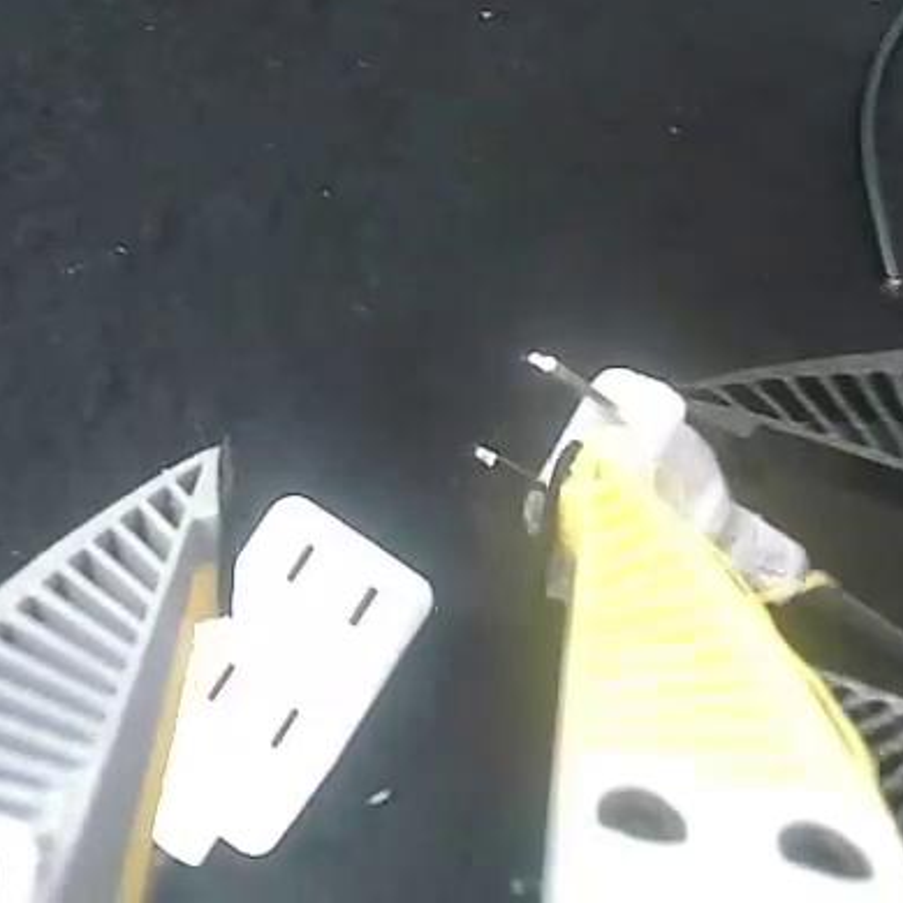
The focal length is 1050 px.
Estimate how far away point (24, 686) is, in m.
0.09
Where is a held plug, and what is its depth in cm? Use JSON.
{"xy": [640, 429], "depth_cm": 12.9}
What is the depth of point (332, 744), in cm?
16.7
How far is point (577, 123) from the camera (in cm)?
21.8
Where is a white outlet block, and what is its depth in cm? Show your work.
Position in the image: (283, 679)
Opposite edges: (167, 851), (362, 539)
Size in the image = sqrt((362 - 167)^2 + (851 - 539)^2) = 368 px
Physical size: about 5.7 cm
Distance = focal length * physical size / size in the image = 1050 * 5.7 / 368 = 16.3 cm
